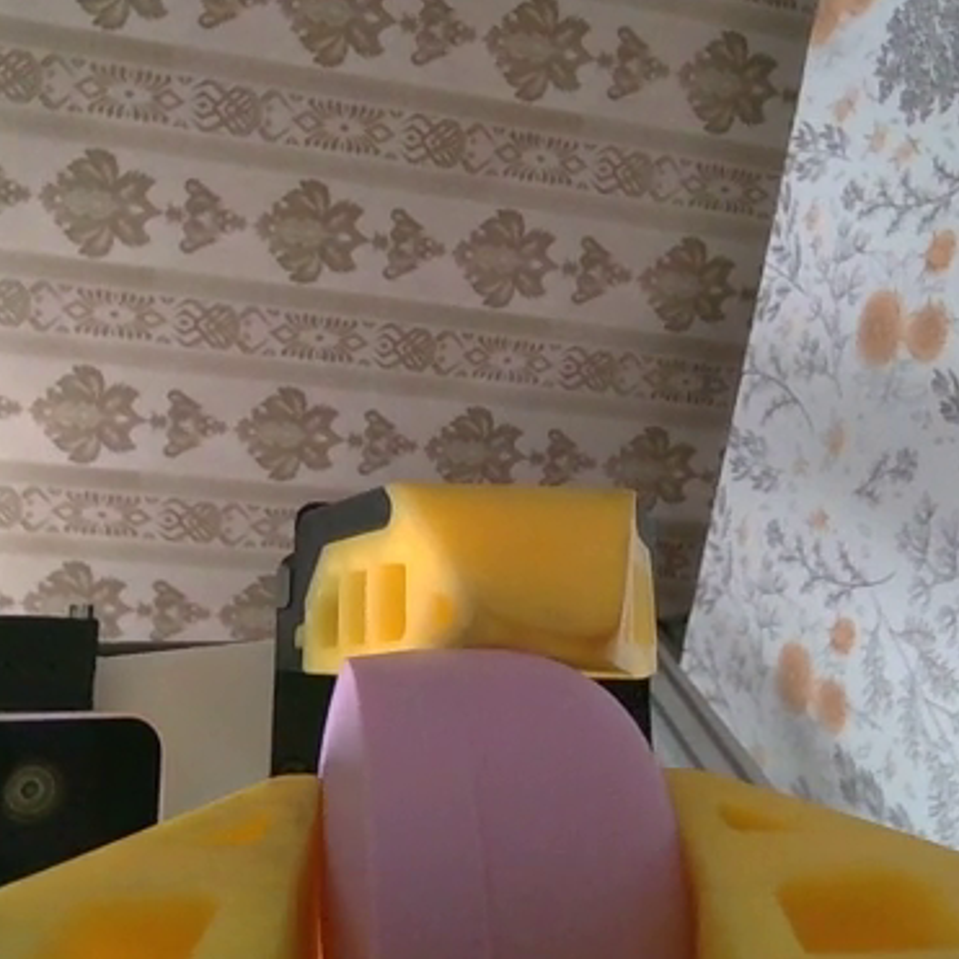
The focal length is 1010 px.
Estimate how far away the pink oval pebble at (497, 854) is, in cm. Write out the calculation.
Physical size ~ 2.8 cm
Endpoints: (326, 854), (681, 854)
Size in the image = 681 - 326 = 355 px
Depth = focal length * physical size / size in the image = 1010 * 2.8 / 355 = 8.0 cm
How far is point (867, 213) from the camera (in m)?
0.549
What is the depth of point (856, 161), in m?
0.563
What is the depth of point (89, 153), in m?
0.639
